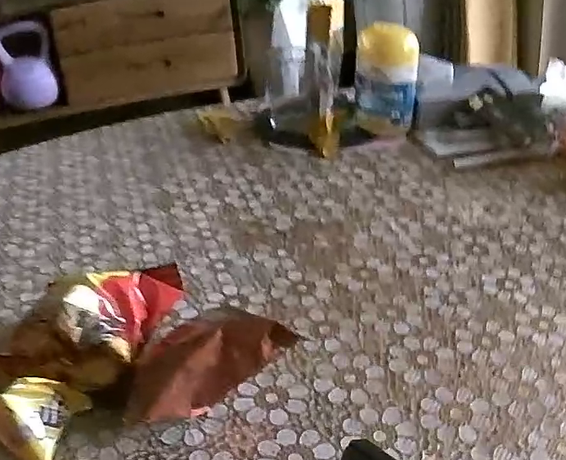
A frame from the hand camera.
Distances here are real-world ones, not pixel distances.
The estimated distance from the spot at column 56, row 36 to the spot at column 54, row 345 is 1473 mm.
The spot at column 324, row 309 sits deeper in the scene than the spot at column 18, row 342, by 98 mm.
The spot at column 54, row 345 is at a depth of 303 mm.
